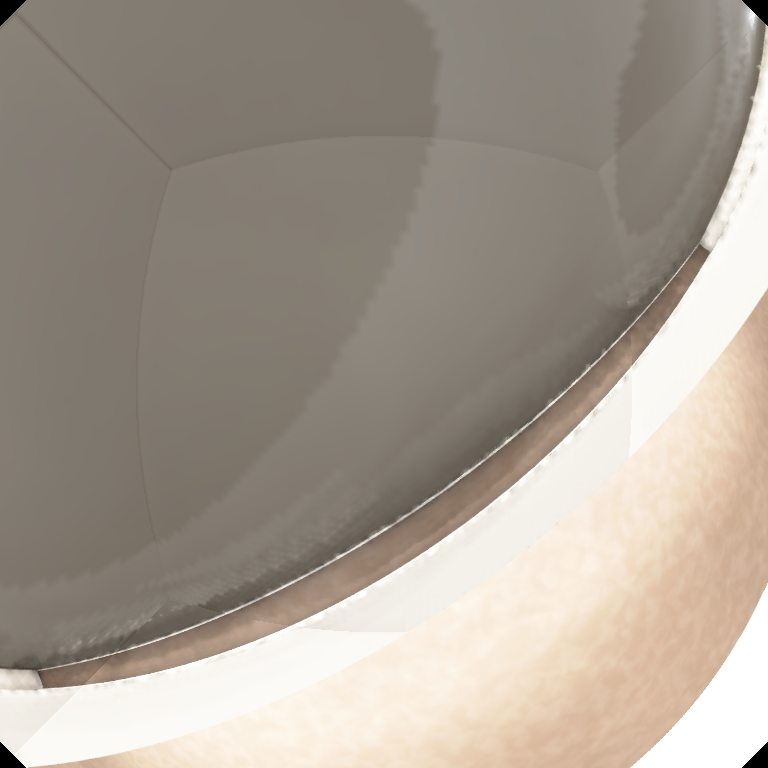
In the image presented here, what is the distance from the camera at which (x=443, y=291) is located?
146mm

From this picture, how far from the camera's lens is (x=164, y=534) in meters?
0.159

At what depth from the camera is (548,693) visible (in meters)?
0.345

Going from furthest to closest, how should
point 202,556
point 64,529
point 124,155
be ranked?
point 202,556 → point 64,529 → point 124,155

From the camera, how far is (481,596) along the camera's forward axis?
19.22 inches

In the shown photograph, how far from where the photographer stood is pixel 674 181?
21.9cm

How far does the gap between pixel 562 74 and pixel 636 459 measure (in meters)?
0.780

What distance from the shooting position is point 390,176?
8.6 cm

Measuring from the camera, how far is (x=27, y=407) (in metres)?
0.057

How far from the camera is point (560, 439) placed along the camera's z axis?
0.625m

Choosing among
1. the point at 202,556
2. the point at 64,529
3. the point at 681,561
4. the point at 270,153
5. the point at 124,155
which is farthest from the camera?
the point at 681,561

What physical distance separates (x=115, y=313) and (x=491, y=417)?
1.301ft

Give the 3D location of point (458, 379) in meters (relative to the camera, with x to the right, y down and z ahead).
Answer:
(0.056, -0.003, 0.235)

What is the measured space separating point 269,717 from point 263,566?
483 mm

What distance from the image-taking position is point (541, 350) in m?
0.315

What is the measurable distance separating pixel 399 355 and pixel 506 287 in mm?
80

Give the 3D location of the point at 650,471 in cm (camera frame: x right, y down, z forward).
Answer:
(63.2, 20.8, 54.2)

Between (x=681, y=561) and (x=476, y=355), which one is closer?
(x=476, y=355)

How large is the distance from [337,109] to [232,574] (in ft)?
1.382

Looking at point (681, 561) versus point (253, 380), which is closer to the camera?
point (253, 380)

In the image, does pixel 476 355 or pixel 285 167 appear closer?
pixel 285 167

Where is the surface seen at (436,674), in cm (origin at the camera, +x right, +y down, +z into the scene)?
(9.9, 55.0, 41.4)

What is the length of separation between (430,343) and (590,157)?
0.154 m
